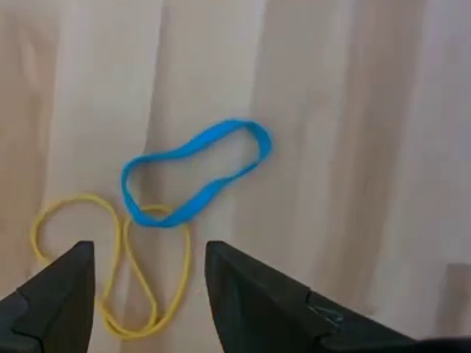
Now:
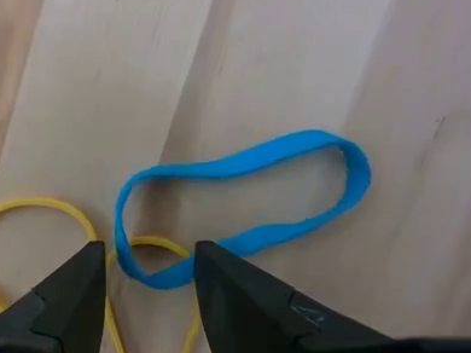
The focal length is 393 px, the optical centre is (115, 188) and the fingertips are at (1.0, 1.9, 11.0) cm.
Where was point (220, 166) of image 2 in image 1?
[180, 149]
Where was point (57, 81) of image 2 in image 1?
[73, 122]
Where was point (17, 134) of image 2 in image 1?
[53, 160]
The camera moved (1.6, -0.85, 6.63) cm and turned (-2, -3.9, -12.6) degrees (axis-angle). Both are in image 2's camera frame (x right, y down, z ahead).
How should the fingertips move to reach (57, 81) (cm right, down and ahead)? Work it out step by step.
In image 1: (73, 122)
Lens distortion: small
With the camera's turn undone = (73, 122) rotated by (2, 3.9, 12.6) degrees = (116, 103)
Disparity in x = 116 - 57 = 59 px
Pixels from centre = 116 - 115 = 1 px
Depth = (focal length × move right - pixels from centre × move ahead) / disparity = (393 × 1.6 - 1 × 6.63) / 59 = (628.8 - 6.63) / 59 = 622.17 / 59 = 10.5 cm
Right of the camera = (x - centre x) × depth / focal length = (57 - 115) × 10.5 / 393 = -1.5 cm
Down from the camera = (y - centre y) × depth / focal length = (81 - 188) × 10.5 / 393 = -2.9 cm
From the fingertips = (right, down, depth) - fingertips = (-1.5, -2.9, 10.5) - (1.0, 1.9, 11.0) = (-2.5, -4.8, -0.5) cm
Would closing now pinch that exact spot? no
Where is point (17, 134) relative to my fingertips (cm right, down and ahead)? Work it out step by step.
In image 1: (53, 160)
Lens distortion: small
With the camera's turn undone = (53, 160) rotated by (2, 3.9, 12.6) degrees = (89, 137)
Disparity in x = 89 - 17 = 72 px
Pixels from centre = 89 - 115 = -26 px
Depth = (focal length × move right - pixels from centre × move ahead) / disparity = (393 × 1.6 - (-26) × 6.63) / 72 = (628.8 - (-172.38)) / 72 = 801.18 / 72 = 11.1 cm
Right of the camera = (x - centre x) × depth / focal length = (17 - 115) × 11.1 / 393 = -2.8 cm
Down from the camera = (y - centre y) × depth / focal length = (134 - 188) × 11.1 / 393 = -1.5 cm
From the fingertips = (right, down, depth) - fingertips = (-2.8, -1.5, 11.1) - (1.0, 1.9, 11.0) = (-3.8, -3.4, 0.1) cm
Would closing now pinch that exact spot? no
